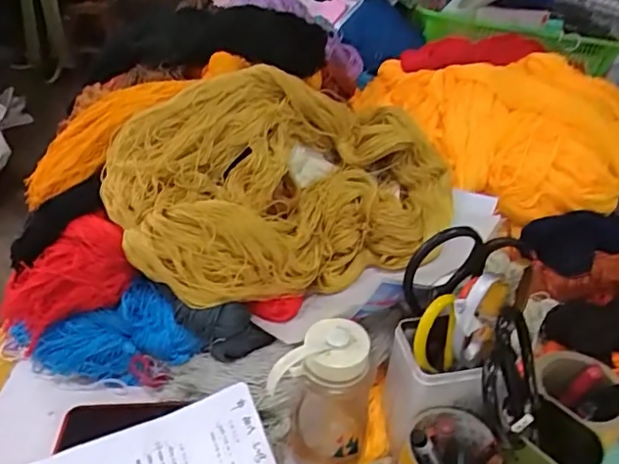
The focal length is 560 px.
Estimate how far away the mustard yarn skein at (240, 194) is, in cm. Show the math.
Edges: (100, 186), (451, 186)
Physical size ≈ 41.5 cm
Size in pixels = 451 − 100 = 351 px
Depth = focal length × physical size / size in pixels = 560 × 41.5 / 351 = 66.2 cm
